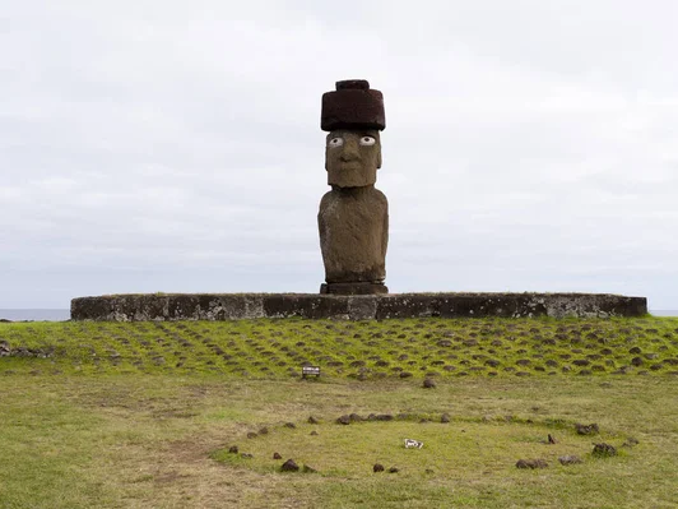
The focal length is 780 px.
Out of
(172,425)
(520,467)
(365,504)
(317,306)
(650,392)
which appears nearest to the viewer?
(365,504)

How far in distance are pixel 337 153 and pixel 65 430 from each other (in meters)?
11.2

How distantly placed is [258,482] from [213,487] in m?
0.39

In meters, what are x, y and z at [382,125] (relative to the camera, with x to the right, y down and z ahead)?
(1.10, -3.22, 19.38)

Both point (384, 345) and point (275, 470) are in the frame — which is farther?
point (384, 345)

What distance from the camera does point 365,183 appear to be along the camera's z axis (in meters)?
19.2

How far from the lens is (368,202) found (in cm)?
1940

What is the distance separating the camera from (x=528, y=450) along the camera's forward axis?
8.16m

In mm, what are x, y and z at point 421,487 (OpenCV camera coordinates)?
(707, 2005, 6661)

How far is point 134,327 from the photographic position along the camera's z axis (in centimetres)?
1830

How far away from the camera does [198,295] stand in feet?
63.0

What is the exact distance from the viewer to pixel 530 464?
735 cm

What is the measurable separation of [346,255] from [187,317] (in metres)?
4.19

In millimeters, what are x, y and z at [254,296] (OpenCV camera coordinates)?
(-2072, 1028, 19021)

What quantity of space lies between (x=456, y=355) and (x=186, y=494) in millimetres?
8859

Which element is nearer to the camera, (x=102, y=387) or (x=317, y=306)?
(x=102, y=387)

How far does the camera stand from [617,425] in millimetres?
9406

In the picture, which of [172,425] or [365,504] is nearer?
[365,504]

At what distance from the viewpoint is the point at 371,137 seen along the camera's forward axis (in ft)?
63.2

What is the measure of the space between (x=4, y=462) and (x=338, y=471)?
11.3 ft

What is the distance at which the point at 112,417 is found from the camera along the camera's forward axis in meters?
10.3

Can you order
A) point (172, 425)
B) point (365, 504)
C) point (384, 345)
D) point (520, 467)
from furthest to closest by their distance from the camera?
1. point (384, 345)
2. point (172, 425)
3. point (520, 467)
4. point (365, 504)

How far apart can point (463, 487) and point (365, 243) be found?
1282cm
